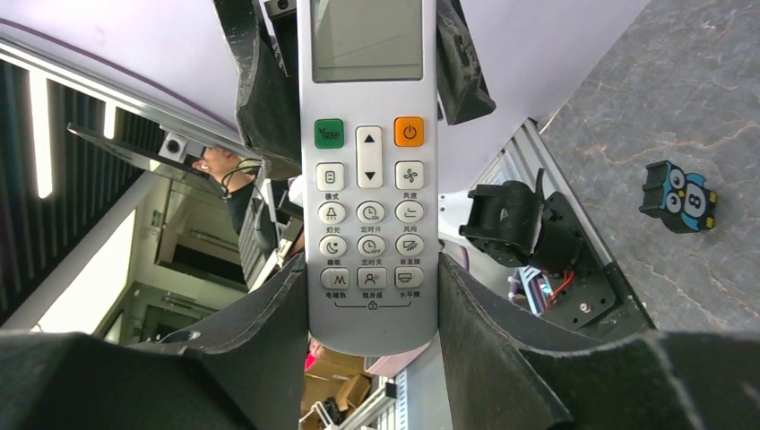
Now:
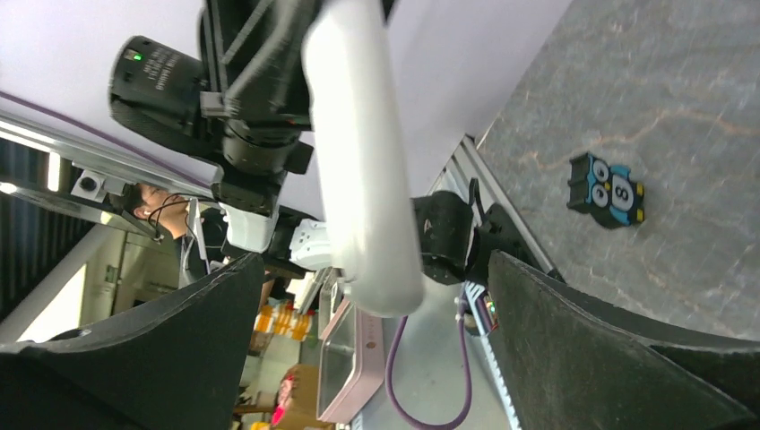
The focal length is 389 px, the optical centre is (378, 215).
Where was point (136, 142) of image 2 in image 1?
[215, 109]
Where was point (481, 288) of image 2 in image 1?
[536, 271]
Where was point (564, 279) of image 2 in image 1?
[621, 273]
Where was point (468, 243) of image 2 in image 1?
[536, 233]
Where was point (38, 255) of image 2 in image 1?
[96, 197]
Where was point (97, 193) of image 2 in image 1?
[180, 154]
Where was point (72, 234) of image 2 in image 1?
[124, 178]
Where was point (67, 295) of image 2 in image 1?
[119, 236]
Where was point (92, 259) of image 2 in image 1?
[141, 204]
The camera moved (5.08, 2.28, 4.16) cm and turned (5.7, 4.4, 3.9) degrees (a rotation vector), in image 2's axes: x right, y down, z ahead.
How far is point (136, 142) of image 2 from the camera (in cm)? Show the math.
Same point in image 1: (215, 109)
Lens distortion: small
Corrected for the turn = (215, 109) rotated by (-5.7, -4.4, -3.9) degrees = (177, 159)
Parallax in x = 177 - 136 = 41 px
Pixels from centre = 177 - 378 = -201 px
Depth = (focal length · move right - pixels from centre · move ahead) / parallax = (389 · 5.08 - (-201) · 4.16) / 41 = (1976.12 - (-836.16)) / 41 = 2812.28 / 41 = 68.6 cm
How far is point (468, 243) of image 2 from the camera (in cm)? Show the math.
Same point in image 1: (536, 233)
Lens distortion: small
Corrected for the turn = (536, 233) rotated by (-5.7, -4.4, -3.9) degrees = (505, 261)
Parallax in x = 505 - 468 = 37 px
Pixels from centre = 505 - 378 = 127 px
Depth = (focal length · move right - pixels from centre · move ahead) / parallax = (389 · 5.08 - 127 · 4.16) / 37 = (1976.12 - 528.32) / 37 = 1447.8 / 37 = 39.1 cm
